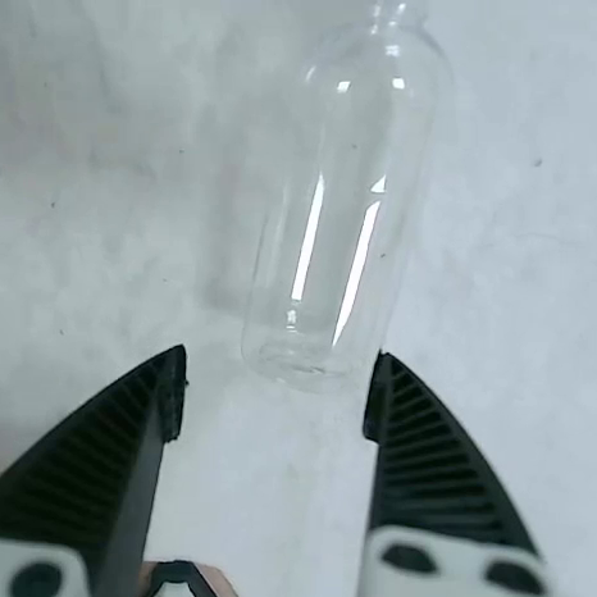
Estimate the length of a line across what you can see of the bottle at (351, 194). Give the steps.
True size ≈ 4.4 cm
Opposite edges: (283, 179), (416, 208)
Size in the image = √((416 - 283)² + (208 - 179)²) = 136 px
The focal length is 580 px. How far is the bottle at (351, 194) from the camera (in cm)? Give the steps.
Distance from the camera = focal length × true size / size in the image = 580 × 4.4 / 136 = 18.8 cm
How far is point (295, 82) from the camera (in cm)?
17.3
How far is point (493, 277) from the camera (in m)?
0.194
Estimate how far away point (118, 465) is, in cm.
10.0
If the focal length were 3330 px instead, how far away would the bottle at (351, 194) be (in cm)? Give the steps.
Distance from the camera = focal length × true size / size in the image = 3330 × 4.4 / 136 = 107.7 cm
